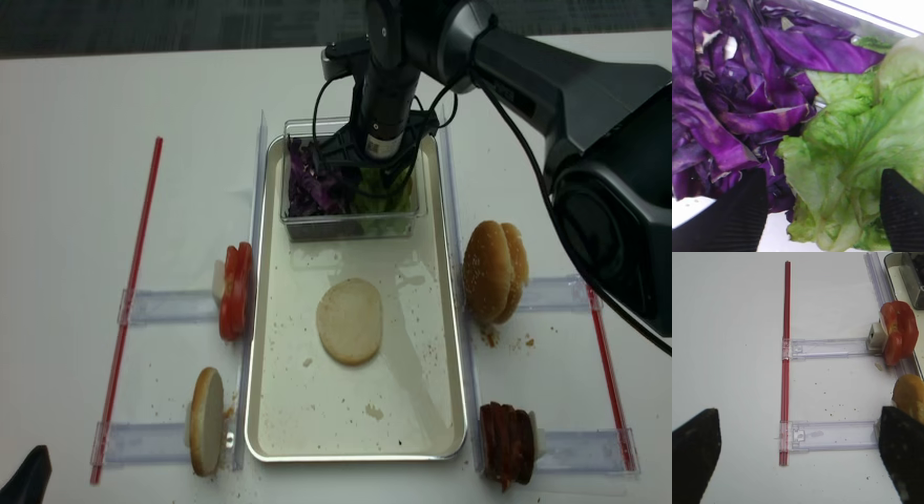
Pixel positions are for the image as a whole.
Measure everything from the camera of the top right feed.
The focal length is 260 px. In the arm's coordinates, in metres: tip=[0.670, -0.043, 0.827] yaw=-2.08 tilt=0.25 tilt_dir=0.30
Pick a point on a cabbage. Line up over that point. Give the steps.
Cabbage: at (724, 100)
Going straight down, the gripper lands at: (828, 176)
Offset right in the image ≈ -0.062 m
Offset up in the image ≈ 0.037 m
Image right, in the arm's axes = (cos(yaw), sin(yaw)) = (cos(-2.08), sin(-2.08)) = (-0.487, -0.873)
Image up, in the arm's axes = (-sin(yaw), cos(yaw)) = (0.873, -0.487)
Move = offset right × image right + offset up × image up = -0.062 × (-0.487, -0.873) + 0.037 × (0.873, -0.487) = (0.062, 0.036) m
Target = tip + move = (0.670, -0.043) + (0.062, 0.036) = (0.732, -0.007) m
Distance to move = √(0.062² + 0.036²) = 0.072 m
Lined up before moving (within 0.02 m)? 0.072 ≥ 0.02, so no
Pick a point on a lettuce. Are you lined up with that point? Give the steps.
Lettuce: at (886, 142)
Going straight down, the gripper lands at: (828, 176)
Offset right in the image ≈ 0.027 m
Offset up in the image ≈ 0.023 m
Image right, in the arm's axes = (cos(yaw), sin(yaw)) = (cos(-2.08), sin(-2.08)) = (-0.487, -0.873)
Image up, in the arm's axes = (-sin(yaw), cos(yaw)) = (0.873, -0.487)
Move = offset right × image right + offset up × image up = 0.027 × (-0.487, -0.873) + 0.023 × (0.873, -0.487) = (0.007, -0.035) m
Target = tip + move = (0.670, -0.043) + (0.007, -0.035) = (0.677, -0.078) m
Distance to move = √(0.007² + (-0.035)²) = 0.036 m
Lined up (within 0.02 m)? 0.036 ≥ 0.02, so no
